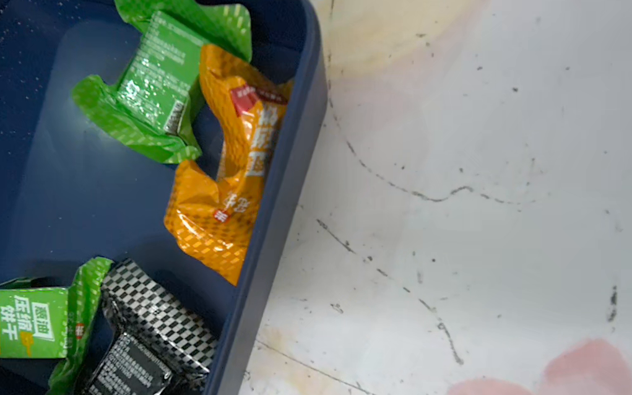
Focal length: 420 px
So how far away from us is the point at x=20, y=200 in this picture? 19.9 centimeters
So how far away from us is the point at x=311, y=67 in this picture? 14.3 centimeters
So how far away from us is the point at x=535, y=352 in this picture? 17.9 centimeters
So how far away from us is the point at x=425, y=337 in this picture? 18.2 centimeters
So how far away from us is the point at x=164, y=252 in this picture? 19.1 centimeters
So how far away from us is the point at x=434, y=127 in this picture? 19.3 centimeters
